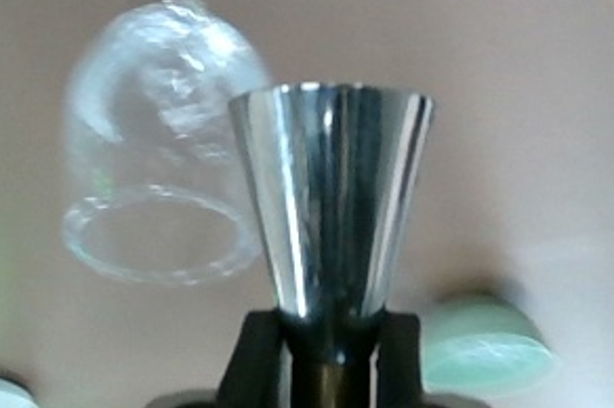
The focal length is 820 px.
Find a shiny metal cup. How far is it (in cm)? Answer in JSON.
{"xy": [329, 150], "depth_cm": 13.8}
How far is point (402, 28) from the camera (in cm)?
49.7
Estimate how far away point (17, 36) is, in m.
0.47
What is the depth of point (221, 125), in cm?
31.3
